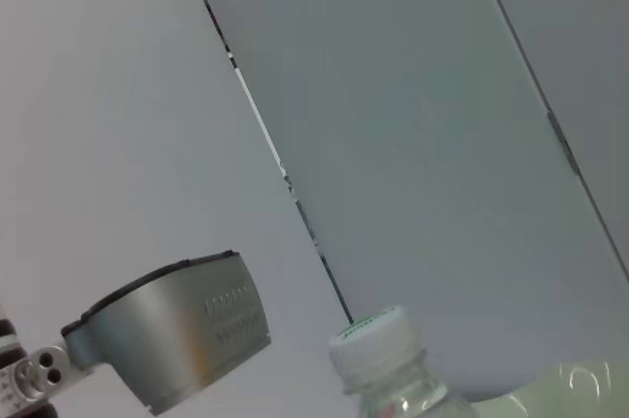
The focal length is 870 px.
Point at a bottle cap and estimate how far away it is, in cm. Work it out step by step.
Pixel: (378, 345)
Opposite edges: (335, 367), (412, 329)
Size in pixels = √((412 − 335)² + (367 − 329)²) = 86 px
Actual size ≈ 3.1 cm
Distance from the camera = focal length × actual size ÷ size in pixels = 870 × 3.1 ÷ 86 = 31.4 cm
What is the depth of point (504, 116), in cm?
64.1
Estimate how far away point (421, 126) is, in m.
0.719
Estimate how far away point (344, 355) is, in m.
0.315
